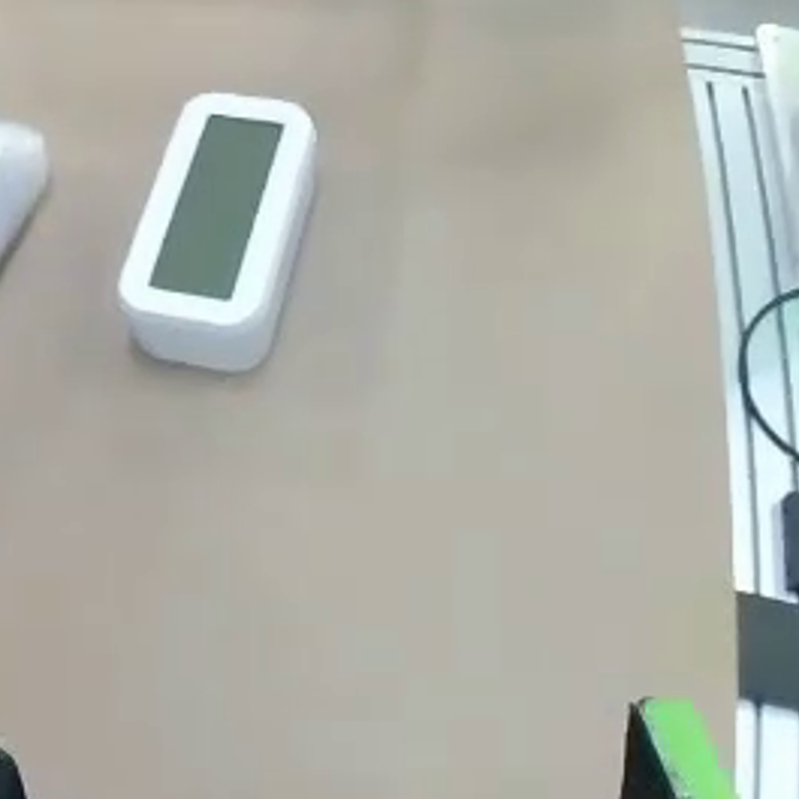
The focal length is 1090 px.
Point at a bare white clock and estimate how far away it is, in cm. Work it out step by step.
Pixel: (221, 227)
Edge pixels: (147, 210), (296, 247)
Span in the image = sqrt((296 - 147)^2 + (247 - 210)^2) = 154 px
Real span ≈ 7.4 cm
Distance from the camera = focal length * real span / span in the image = 1090 * 7.4 / 154 = 52.4 cm
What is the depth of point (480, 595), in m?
0.473
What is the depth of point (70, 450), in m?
0.519
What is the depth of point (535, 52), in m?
0.604
